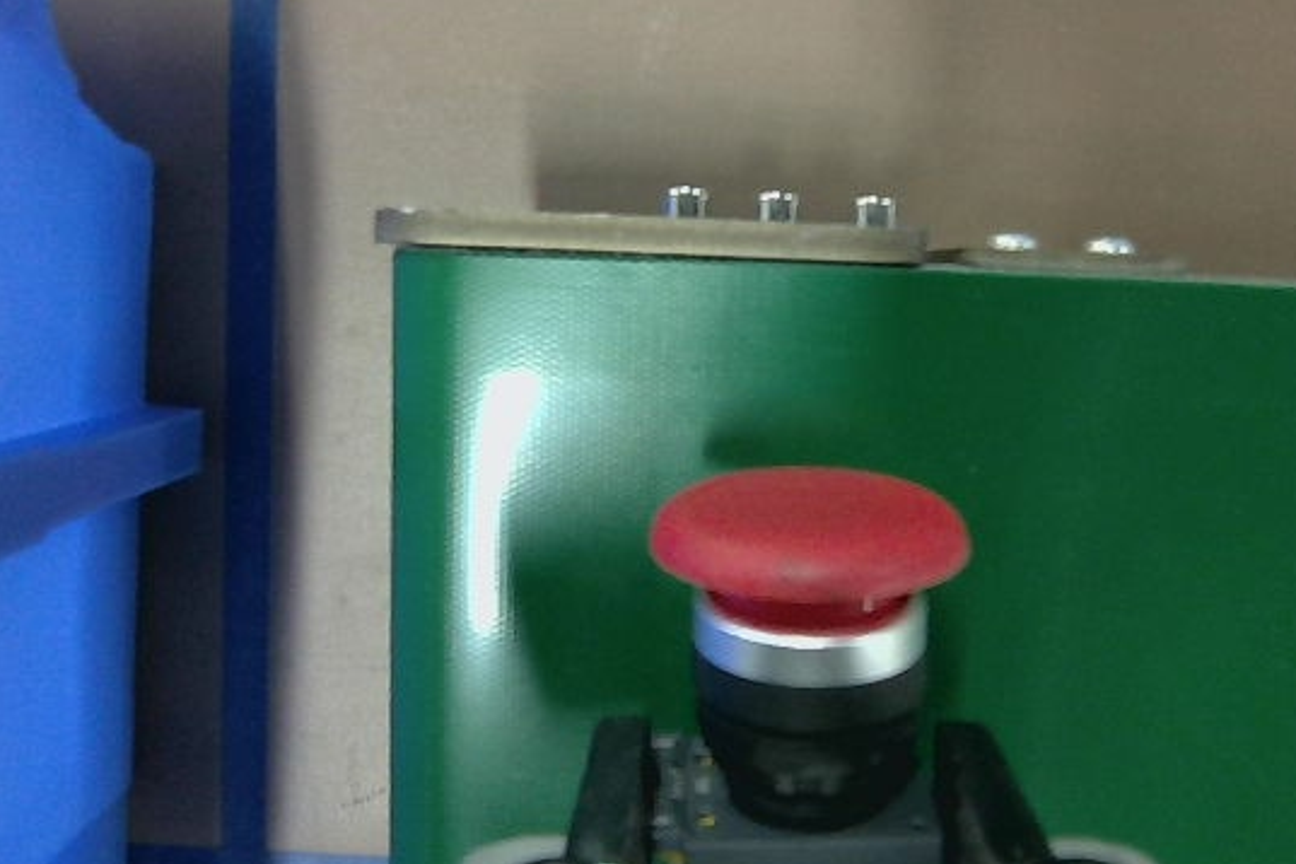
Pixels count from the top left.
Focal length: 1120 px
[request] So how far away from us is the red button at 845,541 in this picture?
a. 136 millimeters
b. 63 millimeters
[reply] a
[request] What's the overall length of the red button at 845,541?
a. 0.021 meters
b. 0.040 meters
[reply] b
